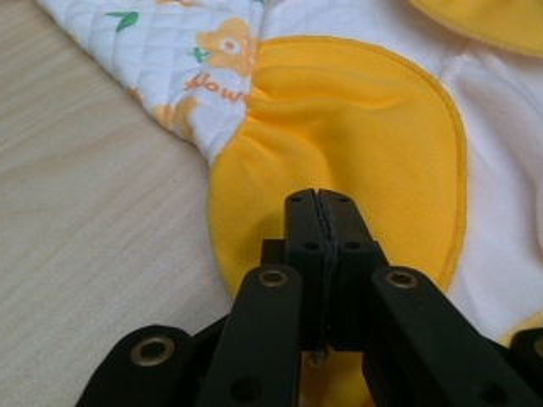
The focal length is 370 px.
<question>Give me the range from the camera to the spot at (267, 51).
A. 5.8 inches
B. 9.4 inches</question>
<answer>A.</answer>
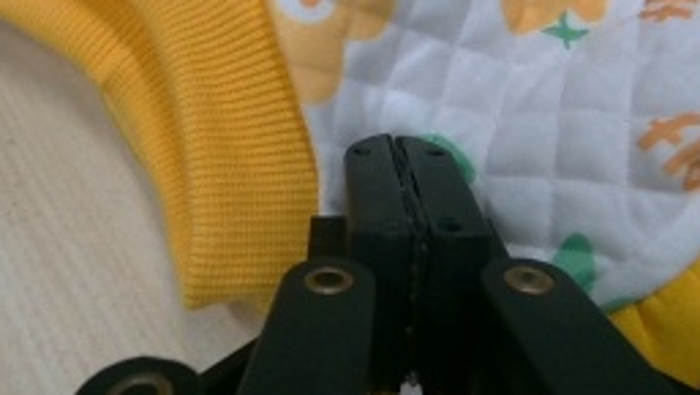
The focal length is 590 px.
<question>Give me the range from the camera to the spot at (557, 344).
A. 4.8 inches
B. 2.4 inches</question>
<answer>B.</answer>
